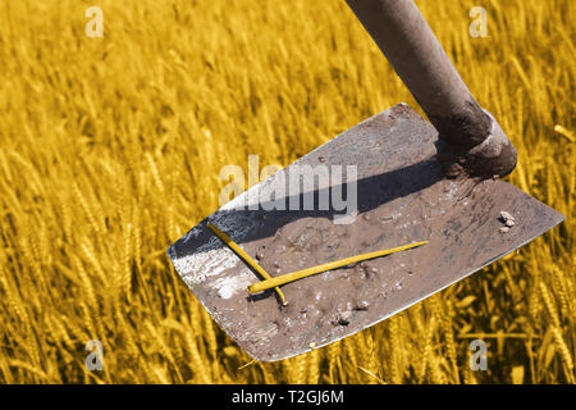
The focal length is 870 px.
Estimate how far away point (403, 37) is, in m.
0.52
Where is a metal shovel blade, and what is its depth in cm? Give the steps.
Position in the image: (330, 235)
Opposite edges: (196, 296), (511, 185)
Size in the image = √((511 - 196)² + (296 - 185)²) = 334 px
Actual size ≈ 22.8 cm
Distance = focal length · actual size / size in the image = 870 · 22.8 / 334 = 59.4 cm
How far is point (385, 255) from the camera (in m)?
0.58
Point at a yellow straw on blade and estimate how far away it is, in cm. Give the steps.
Position in the image: (325, 268)
Opposite edges: (248, 288), (428, 241)
Size in the image = √((428 - 248)² + (288 - 241)²) = 186 px
Actual size ≈ 12.2 cm
Distance = focal length · actual size / size in the image = 870 · 12.2 / 186 = 57.1 cm
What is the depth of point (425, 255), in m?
0.57
